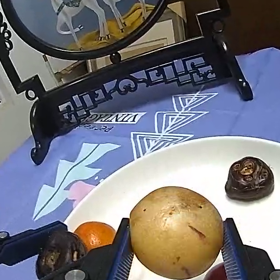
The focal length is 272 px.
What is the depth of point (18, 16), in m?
0.36
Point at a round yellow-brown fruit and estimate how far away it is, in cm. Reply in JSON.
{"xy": [176, 232], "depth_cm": 10.4}
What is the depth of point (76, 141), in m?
0.45
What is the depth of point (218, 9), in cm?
38.5
